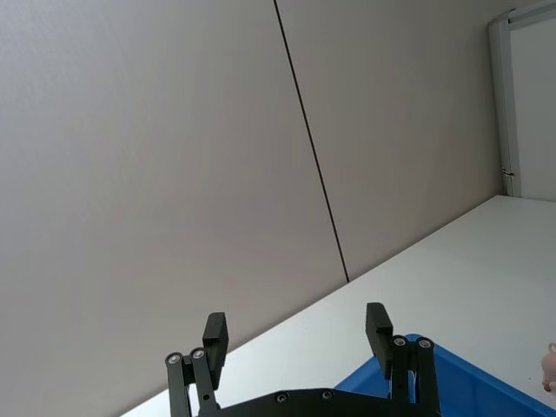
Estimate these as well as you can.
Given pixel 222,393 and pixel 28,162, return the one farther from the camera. Pixel 222,393 lies farther out.
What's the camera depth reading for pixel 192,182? About 0.473 m.
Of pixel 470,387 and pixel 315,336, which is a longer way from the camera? The farther one is pixel 315,336.
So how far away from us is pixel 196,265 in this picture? The depth is 0.492 m.
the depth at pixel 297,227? 0.556 m or so.
